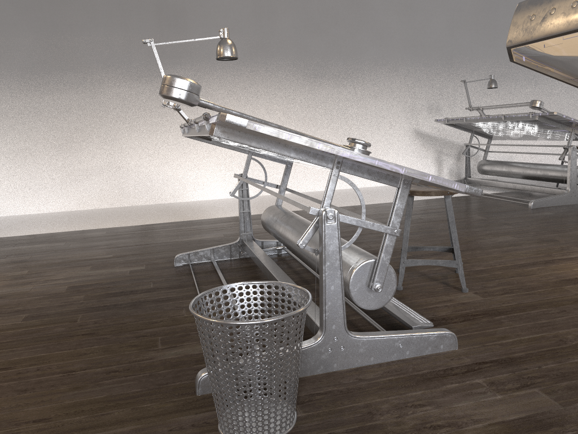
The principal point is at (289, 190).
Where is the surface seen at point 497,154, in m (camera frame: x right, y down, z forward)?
(3.22, -0.56, 7.74)

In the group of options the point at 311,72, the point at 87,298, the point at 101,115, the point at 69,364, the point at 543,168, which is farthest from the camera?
the point at 311,72

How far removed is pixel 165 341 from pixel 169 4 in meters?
5.21

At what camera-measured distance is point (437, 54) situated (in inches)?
287

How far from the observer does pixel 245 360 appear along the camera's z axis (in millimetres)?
1308

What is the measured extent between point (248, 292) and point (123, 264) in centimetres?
115

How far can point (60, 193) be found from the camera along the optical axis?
6.15m

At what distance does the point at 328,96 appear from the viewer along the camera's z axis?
6.93m

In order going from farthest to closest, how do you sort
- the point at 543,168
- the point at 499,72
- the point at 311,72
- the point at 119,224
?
the point at 499,72 → the point at 311,72 → the point at 543,168 → the point at 119,224

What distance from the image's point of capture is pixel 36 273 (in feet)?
10.8

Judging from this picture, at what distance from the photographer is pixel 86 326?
2.31 metres

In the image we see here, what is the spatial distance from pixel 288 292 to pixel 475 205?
4039 mm

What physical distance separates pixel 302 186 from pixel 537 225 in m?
3.45

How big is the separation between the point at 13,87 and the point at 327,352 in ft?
18.5

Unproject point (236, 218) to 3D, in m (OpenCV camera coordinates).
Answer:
(-0.52, 0.28, 5.02)

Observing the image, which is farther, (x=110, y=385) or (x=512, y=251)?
(x=512, y=251)

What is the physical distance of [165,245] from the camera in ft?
12.9

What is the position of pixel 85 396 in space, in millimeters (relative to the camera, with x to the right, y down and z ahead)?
(-682, 688, 1675)

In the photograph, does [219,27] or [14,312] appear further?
[219,27]

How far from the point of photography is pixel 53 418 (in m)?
1.55

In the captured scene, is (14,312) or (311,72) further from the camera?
(311,72)

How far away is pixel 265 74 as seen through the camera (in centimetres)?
667

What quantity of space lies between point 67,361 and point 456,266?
184 cm
